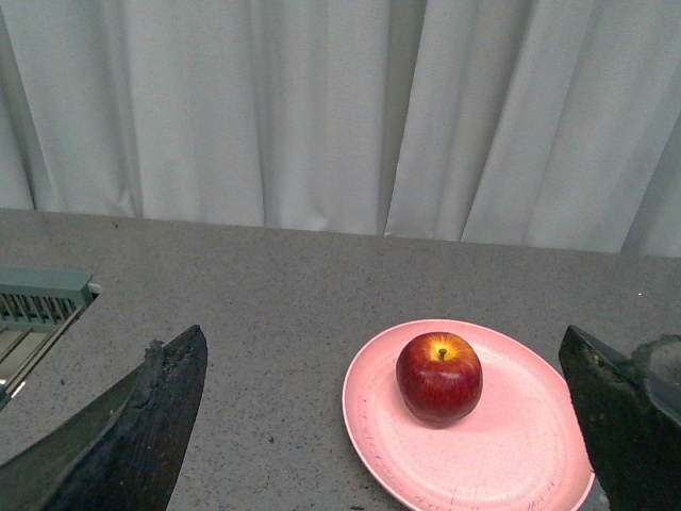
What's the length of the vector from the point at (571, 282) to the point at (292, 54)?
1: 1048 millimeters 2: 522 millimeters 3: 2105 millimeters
2
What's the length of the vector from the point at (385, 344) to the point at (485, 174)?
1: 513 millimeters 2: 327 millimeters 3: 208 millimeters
2
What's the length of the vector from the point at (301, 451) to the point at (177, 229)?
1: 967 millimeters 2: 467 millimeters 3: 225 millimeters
2
